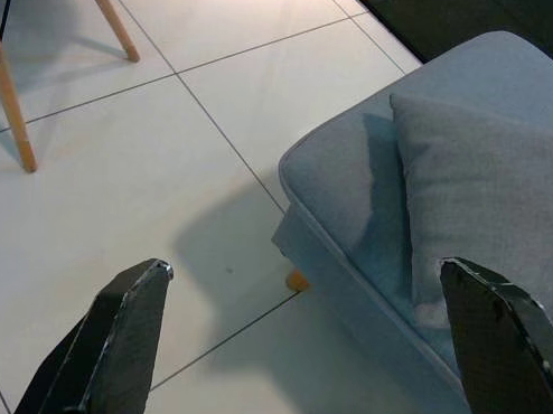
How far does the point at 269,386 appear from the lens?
0.77 m

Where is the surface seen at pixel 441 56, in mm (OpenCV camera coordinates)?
(261, -238, 741)

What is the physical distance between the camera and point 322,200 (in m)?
0.52

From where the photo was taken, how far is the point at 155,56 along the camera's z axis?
3.510 feet

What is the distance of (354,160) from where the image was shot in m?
0.54

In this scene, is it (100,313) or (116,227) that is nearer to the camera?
(100,313)

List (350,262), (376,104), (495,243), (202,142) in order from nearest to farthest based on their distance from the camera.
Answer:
(495,243) < (350,262) < (376,104) < (202,142)

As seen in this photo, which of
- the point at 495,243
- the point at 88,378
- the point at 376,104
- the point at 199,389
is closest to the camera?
the point at 88,378

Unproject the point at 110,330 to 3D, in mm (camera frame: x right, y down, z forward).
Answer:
(-28, 21, 77)

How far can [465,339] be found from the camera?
98mm

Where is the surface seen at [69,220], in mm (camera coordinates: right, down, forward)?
(-374, 25, 828)

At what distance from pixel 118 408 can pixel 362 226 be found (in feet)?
1.45

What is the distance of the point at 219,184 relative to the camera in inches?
36.95

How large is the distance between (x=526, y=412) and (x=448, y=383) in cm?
45.9

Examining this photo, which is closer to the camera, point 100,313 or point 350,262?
point 100,313

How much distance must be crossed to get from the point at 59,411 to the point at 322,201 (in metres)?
0.47

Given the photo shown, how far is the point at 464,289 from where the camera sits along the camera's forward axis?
0.10 metres

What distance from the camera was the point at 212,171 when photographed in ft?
3.11

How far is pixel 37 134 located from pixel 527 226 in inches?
33.85

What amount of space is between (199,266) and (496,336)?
2.581ft

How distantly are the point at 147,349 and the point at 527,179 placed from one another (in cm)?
43.0

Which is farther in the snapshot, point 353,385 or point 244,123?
point 244,123

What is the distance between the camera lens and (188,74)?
1.07 m
